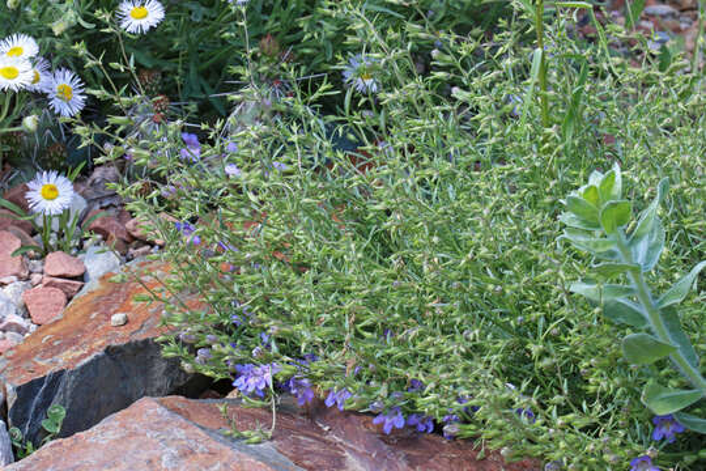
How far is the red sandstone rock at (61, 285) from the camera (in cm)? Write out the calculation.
Opposite edges: (42, 277), (79, 291)
True size ≈ 14.3 cm
Size in the image = sqrt((79 - 42)^2 + (291 - 277)^2) = 40 px
Focal length ≈ 900 px
Depth = focal length * true size / size in the image = 900 * 14.3 / 40 = 321.8 cm
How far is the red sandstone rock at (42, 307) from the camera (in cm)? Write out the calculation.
Opposite edges: (23, 301), (67, 301)
True size ≈ 15.5 cm
Size in the image = 67 - 23 = 44 px
Depth = focal length * true size / size in the image = 900 * 15.5 / 44 = 317.0 cm
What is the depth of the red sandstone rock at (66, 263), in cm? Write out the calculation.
Opposite edges: (43, 263), (84, 266)
True size ≈ 15.0 cm
Size in the image = sqrt((84 - 43)^2 + (266 - 263)^2) = 41 px
Depth = focal length * true size / size in the image = 900 * 15.0 / 41 = 329.3 cm
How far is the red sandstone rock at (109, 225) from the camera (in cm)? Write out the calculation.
Opposite edges: (88, 213), (131, 240)
True size ≈ 19.8 cm
Size in the image = sqrt((131 - 88)^2 + (240 - 213)^2) = 51 px
Depth = focal length * true size / size in the image = 900 * 19.8 / 51 = 349.4 cm
